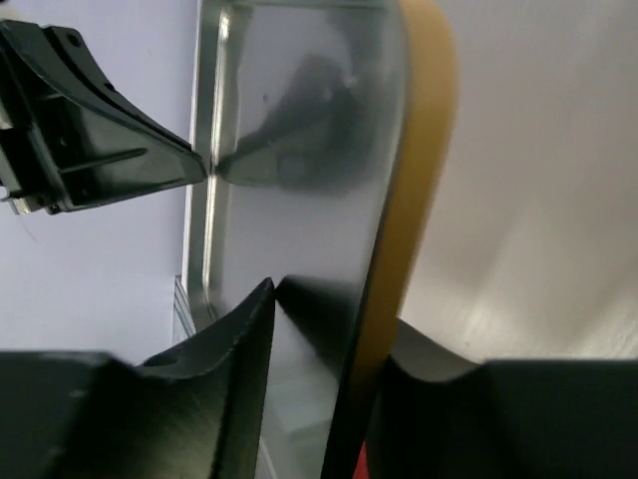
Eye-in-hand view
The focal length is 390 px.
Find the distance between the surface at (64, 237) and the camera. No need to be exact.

60 cm from the camera.

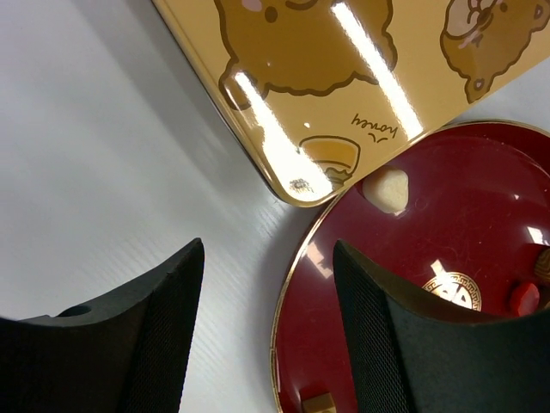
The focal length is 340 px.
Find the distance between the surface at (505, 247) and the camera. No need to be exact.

27 cm from the camera.

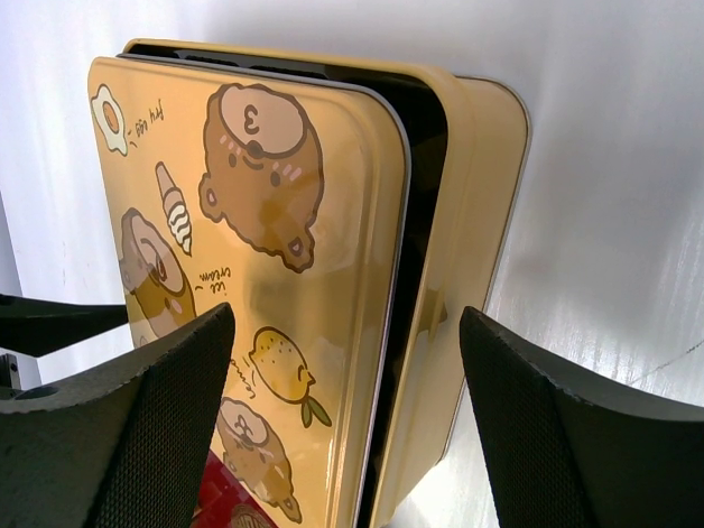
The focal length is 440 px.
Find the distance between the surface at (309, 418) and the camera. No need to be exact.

14 cm from the camera.

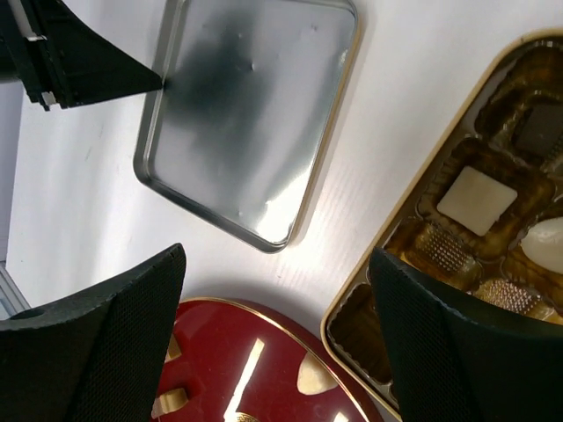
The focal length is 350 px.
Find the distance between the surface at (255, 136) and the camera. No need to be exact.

27 cm from the camera.

